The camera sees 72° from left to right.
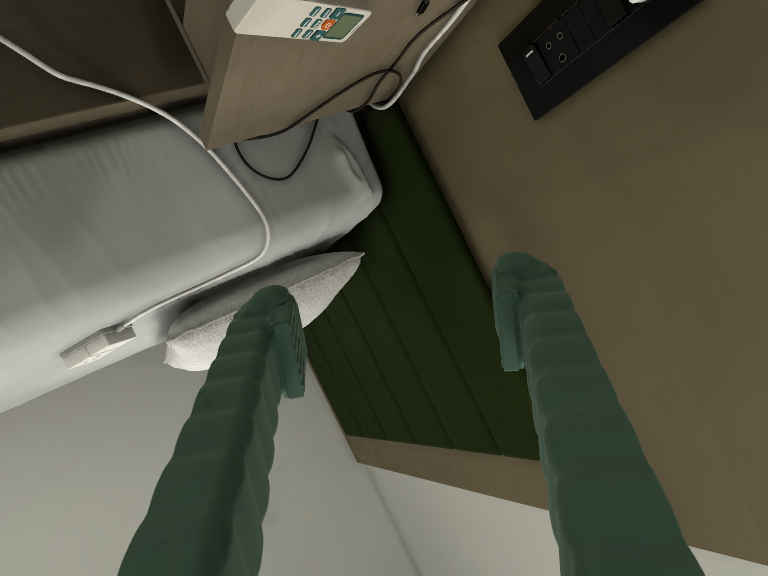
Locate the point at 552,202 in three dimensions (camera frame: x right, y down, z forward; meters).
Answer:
(0.234, -0.119, 0.730)

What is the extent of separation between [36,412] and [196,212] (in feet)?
3.904

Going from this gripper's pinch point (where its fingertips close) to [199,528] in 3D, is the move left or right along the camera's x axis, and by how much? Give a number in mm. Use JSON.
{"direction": "left", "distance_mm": 40}

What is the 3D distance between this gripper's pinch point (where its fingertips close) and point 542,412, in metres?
0.116

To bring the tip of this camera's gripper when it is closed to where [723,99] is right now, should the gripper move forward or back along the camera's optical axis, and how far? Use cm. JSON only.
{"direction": "forward", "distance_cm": 27.6}

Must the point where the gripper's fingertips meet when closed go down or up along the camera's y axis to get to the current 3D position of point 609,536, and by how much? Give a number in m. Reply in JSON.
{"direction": "down", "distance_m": 0.026}

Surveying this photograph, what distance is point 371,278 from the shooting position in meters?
1.205

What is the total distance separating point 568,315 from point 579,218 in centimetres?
58.4

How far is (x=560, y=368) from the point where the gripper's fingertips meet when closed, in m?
0.106

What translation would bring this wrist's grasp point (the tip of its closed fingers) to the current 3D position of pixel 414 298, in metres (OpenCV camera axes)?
(0.057, 0.010, 0.849)

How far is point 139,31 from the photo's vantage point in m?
0.789

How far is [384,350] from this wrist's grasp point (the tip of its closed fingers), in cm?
107.9

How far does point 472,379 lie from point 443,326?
0.117 metres

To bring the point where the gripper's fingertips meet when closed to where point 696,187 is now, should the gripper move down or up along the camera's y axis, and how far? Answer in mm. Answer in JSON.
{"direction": "up", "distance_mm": 120}

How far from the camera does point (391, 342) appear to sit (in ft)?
4.111

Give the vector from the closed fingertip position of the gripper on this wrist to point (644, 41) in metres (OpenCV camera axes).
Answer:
(0.262, -0.265, 0.306)

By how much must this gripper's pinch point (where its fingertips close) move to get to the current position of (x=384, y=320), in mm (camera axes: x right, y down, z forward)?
(-5, 64, 1003)

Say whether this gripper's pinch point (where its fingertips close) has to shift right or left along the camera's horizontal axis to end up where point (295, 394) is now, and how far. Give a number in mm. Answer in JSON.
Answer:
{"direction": "left", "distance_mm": 40}

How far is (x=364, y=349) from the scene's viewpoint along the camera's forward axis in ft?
4.604

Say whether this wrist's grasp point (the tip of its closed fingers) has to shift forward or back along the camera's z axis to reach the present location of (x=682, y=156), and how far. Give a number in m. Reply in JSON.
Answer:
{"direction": "forward", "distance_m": 0.329}
